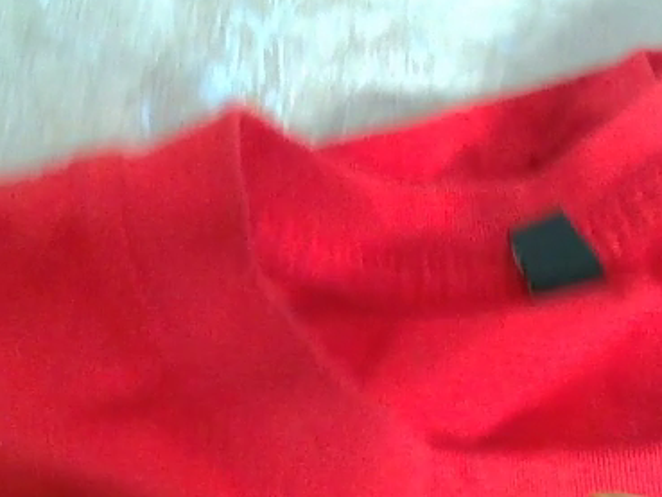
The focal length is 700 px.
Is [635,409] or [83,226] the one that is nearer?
[83,226]

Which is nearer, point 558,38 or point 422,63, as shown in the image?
point 422,63

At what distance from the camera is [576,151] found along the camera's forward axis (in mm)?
147

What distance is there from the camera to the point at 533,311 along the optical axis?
0.451ft

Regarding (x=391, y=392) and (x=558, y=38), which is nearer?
(x=391, y=392)

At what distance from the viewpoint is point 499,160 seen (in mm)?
158

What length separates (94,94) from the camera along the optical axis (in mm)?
121

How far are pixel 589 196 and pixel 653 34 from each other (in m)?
0.082

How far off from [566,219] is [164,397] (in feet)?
0.281

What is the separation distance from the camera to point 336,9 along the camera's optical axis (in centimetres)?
14.6

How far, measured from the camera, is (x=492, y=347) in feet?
0.445

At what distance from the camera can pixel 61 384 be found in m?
0.107

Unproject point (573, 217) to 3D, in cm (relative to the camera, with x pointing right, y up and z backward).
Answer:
(5.0, 0.6, -14.4)

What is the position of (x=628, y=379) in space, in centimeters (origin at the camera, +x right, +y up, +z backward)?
(6.4, -2.8, -15.1)

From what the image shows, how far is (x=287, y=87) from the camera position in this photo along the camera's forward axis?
141 mm

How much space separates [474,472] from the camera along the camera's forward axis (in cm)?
13.0

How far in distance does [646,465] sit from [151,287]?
0.105m

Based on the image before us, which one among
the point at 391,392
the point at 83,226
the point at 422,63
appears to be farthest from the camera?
the point at 422,63

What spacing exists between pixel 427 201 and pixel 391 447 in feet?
0.155

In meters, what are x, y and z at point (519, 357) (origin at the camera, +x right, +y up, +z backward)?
(0.037, -0.022, -0.137)

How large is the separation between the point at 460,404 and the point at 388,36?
0.259ft

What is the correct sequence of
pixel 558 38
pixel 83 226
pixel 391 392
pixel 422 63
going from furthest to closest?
1. pixel 558 38
2. pixel 422 63
3. pixel 391 392
4. pixel 83 226

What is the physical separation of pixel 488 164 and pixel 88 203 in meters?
0.088
